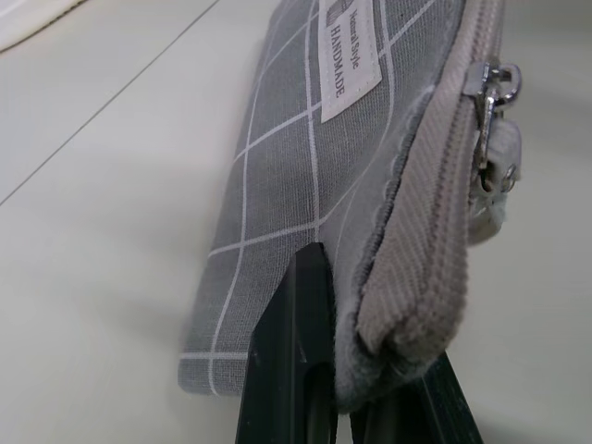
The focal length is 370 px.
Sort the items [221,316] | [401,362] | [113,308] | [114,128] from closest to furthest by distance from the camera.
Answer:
[401,362] < [221,316] < [113,308] < [114,128]

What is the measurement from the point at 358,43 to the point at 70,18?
32.2 centimetres

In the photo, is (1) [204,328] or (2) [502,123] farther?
(1) [204,328]

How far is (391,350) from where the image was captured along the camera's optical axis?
5.7 centimetres

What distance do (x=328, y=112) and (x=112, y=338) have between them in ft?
0.418

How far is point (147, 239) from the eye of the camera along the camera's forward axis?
0.179 m

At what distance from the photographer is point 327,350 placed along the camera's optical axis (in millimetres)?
61

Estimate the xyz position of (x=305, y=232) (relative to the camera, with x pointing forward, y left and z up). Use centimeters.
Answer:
(11.0, -0.3, -0.3)

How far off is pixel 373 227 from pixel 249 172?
0.086 m

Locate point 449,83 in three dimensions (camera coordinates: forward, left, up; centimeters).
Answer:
(6.5, -2.8, 2.5)

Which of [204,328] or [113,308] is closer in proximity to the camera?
[204,328]

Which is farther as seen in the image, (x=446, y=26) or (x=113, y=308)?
(x=113, y=308)

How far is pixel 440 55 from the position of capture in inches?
2.82

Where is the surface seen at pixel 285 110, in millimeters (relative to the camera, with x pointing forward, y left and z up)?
(134, 4, 42)

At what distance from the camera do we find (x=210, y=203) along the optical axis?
0.180 m

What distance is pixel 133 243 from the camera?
0.180 m

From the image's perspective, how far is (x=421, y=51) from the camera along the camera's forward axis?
8.7cm

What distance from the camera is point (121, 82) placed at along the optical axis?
0.252 m

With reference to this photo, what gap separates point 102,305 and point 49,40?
26.8 cm

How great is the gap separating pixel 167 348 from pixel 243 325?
0.049 m

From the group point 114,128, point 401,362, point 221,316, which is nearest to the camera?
point 401,362

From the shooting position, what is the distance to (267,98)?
0.148 meters

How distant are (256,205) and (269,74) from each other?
0.062 meters
